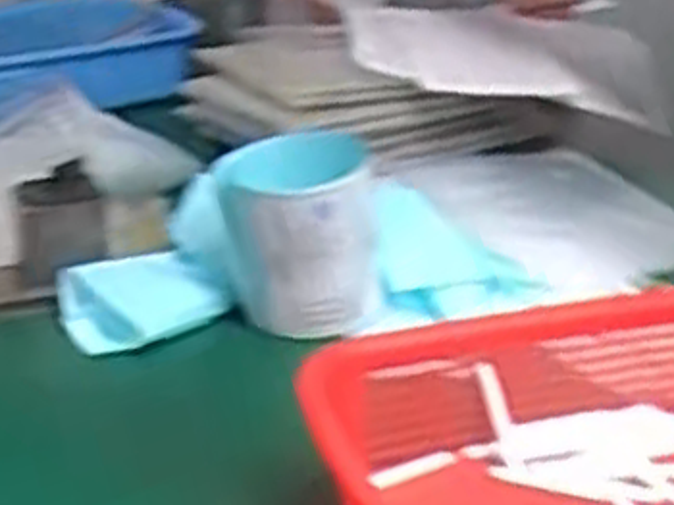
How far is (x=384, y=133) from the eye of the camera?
1.060 metres

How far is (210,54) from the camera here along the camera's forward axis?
1.157 meters

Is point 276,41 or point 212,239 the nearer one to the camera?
point 212,239

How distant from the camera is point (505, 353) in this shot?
0.656m

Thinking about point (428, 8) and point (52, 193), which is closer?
point (52, 193)

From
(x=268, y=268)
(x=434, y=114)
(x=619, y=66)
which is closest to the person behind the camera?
(x=268, y=268)

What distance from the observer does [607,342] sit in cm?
66.1

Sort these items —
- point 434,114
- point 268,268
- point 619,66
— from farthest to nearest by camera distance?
point 619,66 → point 434,114 → point 268,268

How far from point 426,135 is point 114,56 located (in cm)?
32.7

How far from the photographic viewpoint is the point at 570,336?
2.164ft

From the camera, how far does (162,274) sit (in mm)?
833

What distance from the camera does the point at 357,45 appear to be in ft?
3.543

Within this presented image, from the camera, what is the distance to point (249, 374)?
2.637 ft

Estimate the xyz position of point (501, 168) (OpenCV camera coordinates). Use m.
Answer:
(0.140, -0.071, 1.082)

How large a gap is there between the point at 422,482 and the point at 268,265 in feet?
0.657

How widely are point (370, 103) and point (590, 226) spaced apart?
0.203 metres

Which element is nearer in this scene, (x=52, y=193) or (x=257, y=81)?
(x=52, y=193)

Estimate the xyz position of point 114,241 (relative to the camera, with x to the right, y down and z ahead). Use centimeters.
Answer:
(-14.5, -0.7, 83.9)

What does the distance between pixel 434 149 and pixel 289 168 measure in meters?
0.288

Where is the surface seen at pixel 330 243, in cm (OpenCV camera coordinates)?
(-0.4, -0.5, 77.5)

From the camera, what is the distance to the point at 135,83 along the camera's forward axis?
1237mm

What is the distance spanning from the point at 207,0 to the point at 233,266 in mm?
965

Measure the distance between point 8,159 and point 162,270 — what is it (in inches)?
5.15
